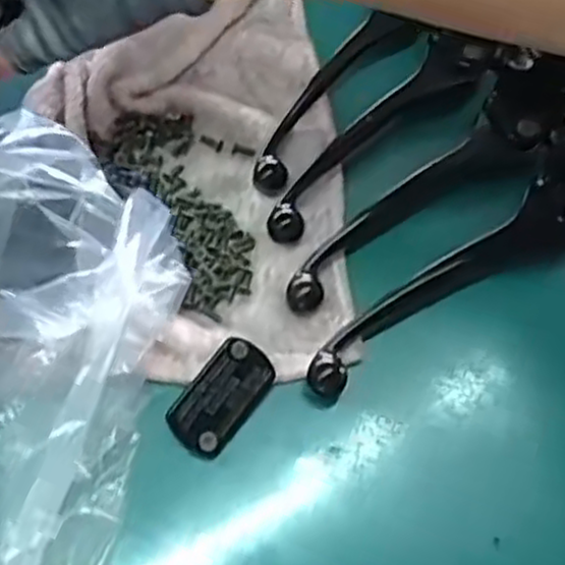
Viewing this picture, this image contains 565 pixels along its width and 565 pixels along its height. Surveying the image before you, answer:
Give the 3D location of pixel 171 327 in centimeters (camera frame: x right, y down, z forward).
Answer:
(-5.2, 2.0, 35.5)

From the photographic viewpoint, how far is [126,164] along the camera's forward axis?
0.39 meters

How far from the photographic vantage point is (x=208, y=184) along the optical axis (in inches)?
15.60

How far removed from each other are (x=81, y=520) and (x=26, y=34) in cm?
20.6

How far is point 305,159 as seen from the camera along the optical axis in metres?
0.41

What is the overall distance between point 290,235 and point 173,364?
0.08 meters

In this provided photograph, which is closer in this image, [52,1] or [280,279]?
[52,1]

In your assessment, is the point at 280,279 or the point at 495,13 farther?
the point at 280,279

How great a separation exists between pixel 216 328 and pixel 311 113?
13.7 cm

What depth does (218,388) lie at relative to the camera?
34.5 cm

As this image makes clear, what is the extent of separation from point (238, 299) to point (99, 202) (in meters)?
0.08

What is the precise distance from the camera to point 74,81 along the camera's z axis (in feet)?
1.30

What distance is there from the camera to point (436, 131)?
1.382ft

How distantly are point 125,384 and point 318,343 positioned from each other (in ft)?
0.30

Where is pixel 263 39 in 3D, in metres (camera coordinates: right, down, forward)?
(-0.011, -0.144, 0.434)

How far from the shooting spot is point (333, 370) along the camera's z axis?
1.141 ft

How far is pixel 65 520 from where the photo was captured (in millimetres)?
327

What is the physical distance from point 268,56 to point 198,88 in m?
0.05

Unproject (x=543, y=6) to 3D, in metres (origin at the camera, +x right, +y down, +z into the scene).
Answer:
(0.095, -0.101, 0.274)

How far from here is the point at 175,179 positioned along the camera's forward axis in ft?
1.29
